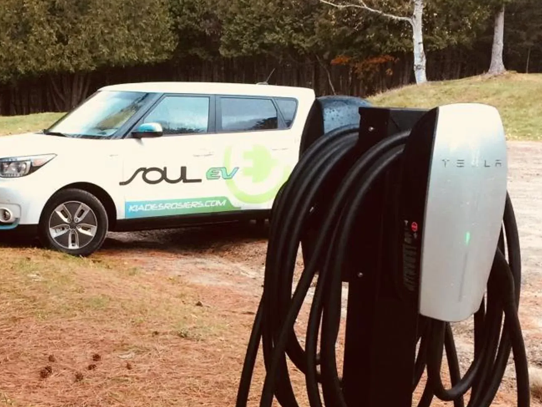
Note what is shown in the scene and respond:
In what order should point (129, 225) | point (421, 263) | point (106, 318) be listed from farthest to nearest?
point (129, 225)
point (106, 318)
point (421, 263)

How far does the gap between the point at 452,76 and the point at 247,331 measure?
3046cm

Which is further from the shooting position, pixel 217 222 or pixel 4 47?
pixel 4 47

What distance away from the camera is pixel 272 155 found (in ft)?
32.4

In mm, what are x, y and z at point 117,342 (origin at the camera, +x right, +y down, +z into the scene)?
(-845, 765, 5379)

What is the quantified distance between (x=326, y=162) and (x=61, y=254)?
21.9ft

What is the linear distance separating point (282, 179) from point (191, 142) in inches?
42.8

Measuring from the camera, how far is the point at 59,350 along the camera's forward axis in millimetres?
5125

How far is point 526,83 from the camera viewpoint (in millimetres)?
27900

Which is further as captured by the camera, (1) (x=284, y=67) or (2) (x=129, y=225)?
(1) (x=284, y=67)

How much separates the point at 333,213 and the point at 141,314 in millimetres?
4362

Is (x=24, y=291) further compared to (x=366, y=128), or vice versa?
(x=24, y=291)

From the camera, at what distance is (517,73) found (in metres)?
31.7

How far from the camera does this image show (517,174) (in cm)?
1547

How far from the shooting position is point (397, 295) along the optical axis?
190 cm

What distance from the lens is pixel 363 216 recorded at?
1.93 meters

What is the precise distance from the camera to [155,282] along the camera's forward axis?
7.78 m

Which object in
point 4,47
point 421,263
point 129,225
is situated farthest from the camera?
point 4,47

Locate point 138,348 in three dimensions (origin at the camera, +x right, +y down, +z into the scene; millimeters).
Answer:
(-717, 785, 5292)

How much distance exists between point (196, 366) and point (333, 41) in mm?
29609

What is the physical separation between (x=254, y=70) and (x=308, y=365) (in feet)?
120

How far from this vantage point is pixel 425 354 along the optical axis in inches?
85.1

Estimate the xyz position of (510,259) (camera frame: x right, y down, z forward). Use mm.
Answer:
(482, 116, 2090)
